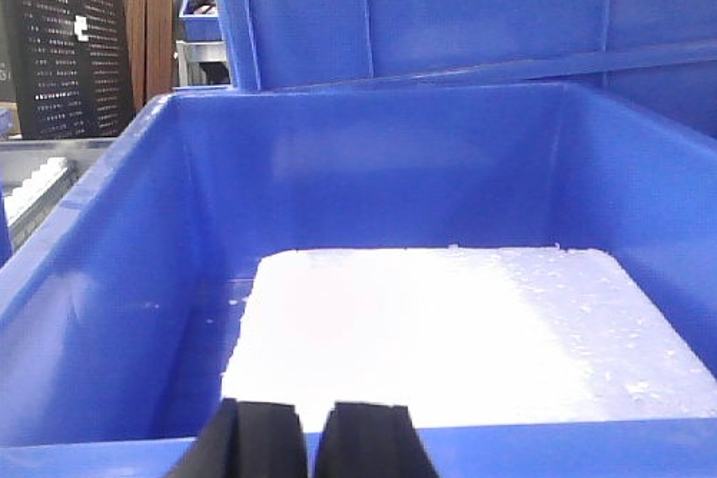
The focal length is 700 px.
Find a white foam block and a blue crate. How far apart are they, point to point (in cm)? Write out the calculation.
White foam block: pixel (468, 337), depth ≈ 38.4 cm
Blue crate: pixel (70, 384), depth ≈ 28.0 cm
Difference in the image plane ≈ 18.4 cm
Depth difference = 38.4 − 28.0 = 10.4 cm
Distance = √(difference in the image plane² + depth difference²) = √(18.4² + 10.4²) = 21.1 cm
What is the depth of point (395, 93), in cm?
57.5
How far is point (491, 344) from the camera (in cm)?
37.6
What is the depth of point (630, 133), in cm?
46.6
